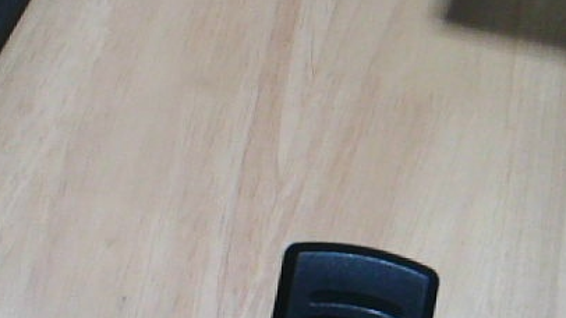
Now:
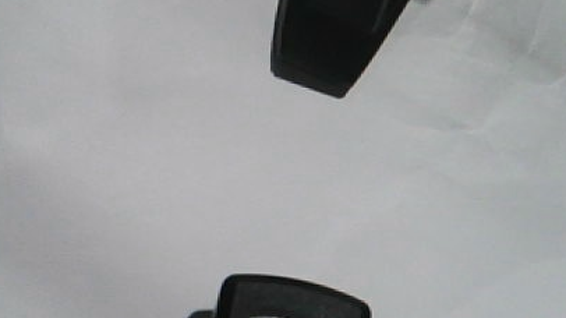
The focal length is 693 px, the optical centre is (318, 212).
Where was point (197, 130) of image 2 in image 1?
[280, 131]
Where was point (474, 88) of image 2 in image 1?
[526, 77]
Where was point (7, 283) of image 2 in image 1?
[138, 260]
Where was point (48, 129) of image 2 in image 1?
[163, 137]
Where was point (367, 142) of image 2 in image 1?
[427, 133]
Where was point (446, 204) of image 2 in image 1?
[500, 183]
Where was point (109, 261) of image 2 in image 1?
[214, 241]
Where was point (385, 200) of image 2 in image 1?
[443, 182]
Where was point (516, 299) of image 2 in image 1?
[565, 264]
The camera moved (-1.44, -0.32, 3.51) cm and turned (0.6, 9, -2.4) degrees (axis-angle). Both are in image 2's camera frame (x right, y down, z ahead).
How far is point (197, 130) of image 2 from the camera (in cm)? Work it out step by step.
Match in image 1: (280, 131)
Lens distortion: small
Without the rotation = (280, 131) rotated by (-0.6, -9, 2.4) degrees = (172, 133)
Shift in x = 172 − 197 = -25 px
Pixels from centre = 172 − 318 = -146 px
Depth = (focal length × move right − pixels from centre × move ahead) / shift = (693 × (-1.44) − (-146) × 3.51) / (-25) = (-997.92 − (-512.46)) / (-25) = -485.46 / (-25) = 19.4 cm
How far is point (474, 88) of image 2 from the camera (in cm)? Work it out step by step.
Match in image 1: (526, 77)
Lens distortion: small
Without the rotation = (526, 77) rotated by (-0.6, -9, 2.4) degrees = (417, 95)
Shift in x = 417 − 474 = -57 px
Pixels from centre = 417 − 318 = 99 px
Depth = (focal length × move right − pixels from centre × move ahead) / shift = (693 × (-1.44) − 99 × 3.51) / (-57) = (-997.92 − 347.49) / (-57) = -1345.41 / (-57) = 23.6 cm
